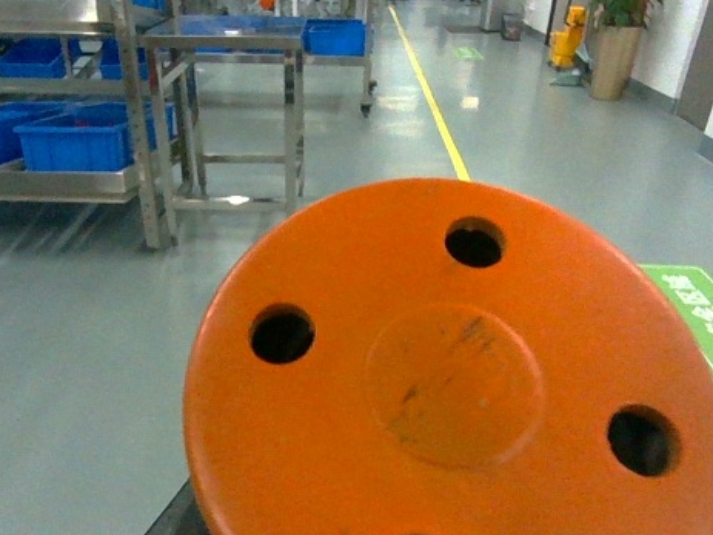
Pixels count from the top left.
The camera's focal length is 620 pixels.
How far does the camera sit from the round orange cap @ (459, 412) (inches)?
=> 3.1 in.
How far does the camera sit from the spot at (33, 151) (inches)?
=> 81.2 in.
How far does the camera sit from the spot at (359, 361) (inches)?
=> 3.2 in.
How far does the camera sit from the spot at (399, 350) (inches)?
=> 3.2 in.
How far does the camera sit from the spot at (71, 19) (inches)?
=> 71.9 in.
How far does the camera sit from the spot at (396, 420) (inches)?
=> 3.1 in.
